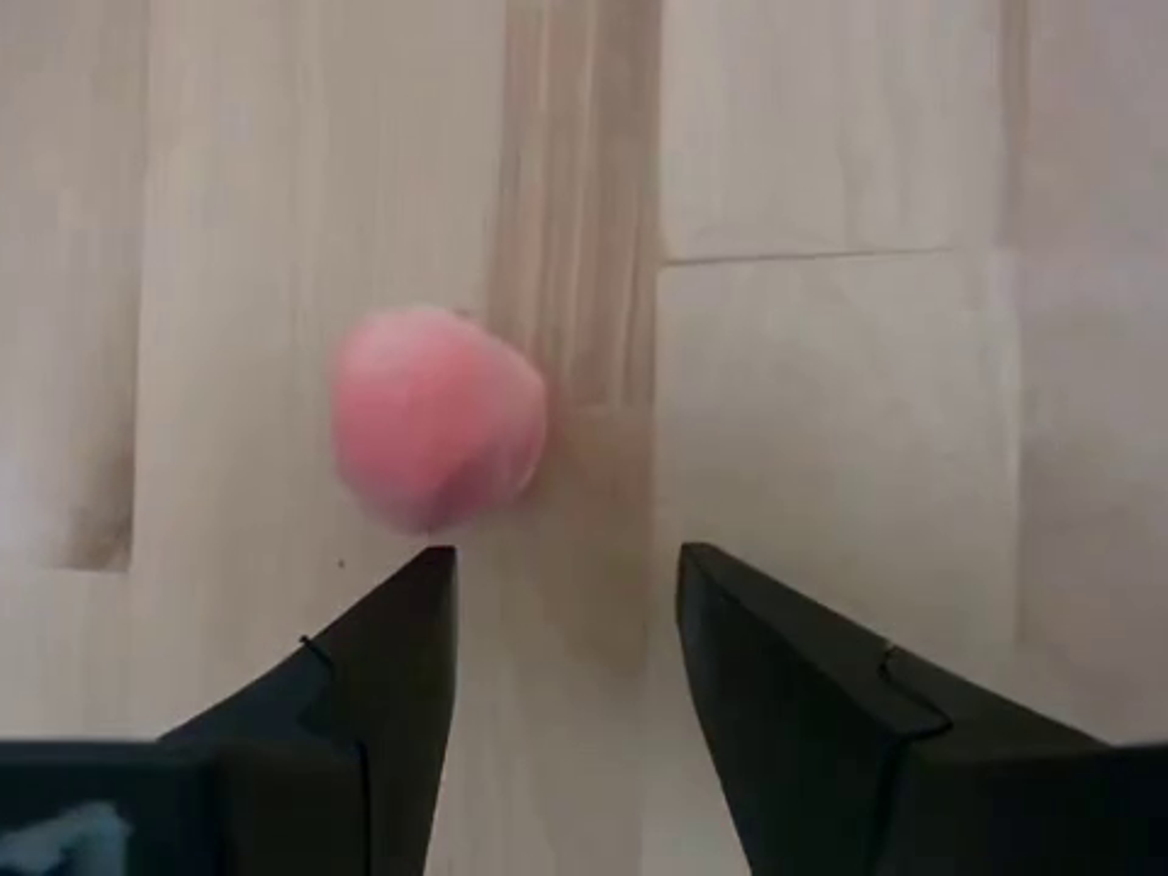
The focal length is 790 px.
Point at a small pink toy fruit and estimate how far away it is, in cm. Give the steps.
Pixel: (436, 417)
Opposite edges: (332, 420), (548, 420)
Size in pixels = 548 - 332 = 216 px
True size ≈ 3.3 cm
Distance from the camera = focal length × true size / size in pixels = 790 × 3.3 / 216 = 12.1 cm
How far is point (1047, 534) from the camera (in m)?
0.10
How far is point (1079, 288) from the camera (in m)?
0.10
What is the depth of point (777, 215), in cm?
11.2
